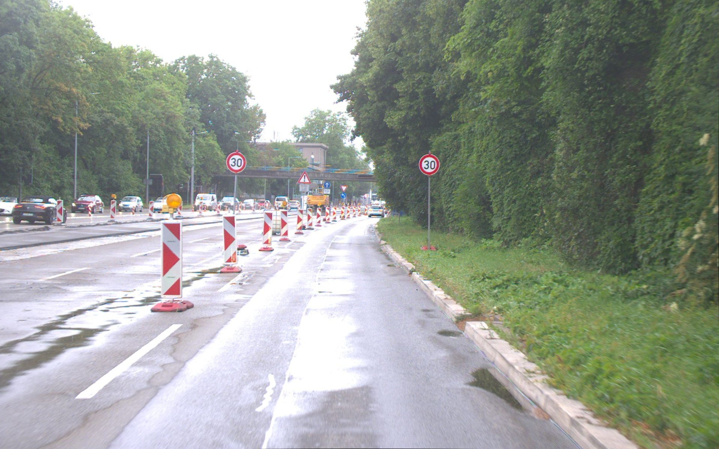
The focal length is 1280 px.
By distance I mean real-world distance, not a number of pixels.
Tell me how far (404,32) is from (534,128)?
1342 cm

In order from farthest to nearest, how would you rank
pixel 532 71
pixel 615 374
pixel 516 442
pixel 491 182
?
pixel 491 182, pixel 532 71, pixel 615 374, pixel 516 442

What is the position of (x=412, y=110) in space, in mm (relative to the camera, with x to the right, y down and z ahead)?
(2403, -4679, 55320)

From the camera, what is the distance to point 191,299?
59.0 ft

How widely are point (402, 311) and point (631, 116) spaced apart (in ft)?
16.9

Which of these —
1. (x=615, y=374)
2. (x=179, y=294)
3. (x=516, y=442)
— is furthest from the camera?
(x=179, y=294)

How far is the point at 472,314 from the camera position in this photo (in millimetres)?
16478

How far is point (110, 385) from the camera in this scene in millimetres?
10536

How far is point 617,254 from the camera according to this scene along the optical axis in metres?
22.5

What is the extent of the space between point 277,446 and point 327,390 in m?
2.69

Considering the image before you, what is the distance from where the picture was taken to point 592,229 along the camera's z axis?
76.9ft

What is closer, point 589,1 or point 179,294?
point 179,294

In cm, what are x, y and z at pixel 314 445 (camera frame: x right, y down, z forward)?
(-27, 141, 806)

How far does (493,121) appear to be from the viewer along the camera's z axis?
42.7 metres

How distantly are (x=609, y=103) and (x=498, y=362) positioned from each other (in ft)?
29.0

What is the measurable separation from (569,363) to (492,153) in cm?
3257

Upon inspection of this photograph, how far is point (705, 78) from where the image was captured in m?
18.4

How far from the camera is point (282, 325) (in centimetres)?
1614

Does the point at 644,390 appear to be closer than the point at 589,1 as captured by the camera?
Yes

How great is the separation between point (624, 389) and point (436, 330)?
7009mm

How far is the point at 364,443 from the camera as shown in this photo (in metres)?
8.17

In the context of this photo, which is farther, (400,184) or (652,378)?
(400,184)

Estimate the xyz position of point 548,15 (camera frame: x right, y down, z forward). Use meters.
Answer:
(3.16, -3.36, 21.19)
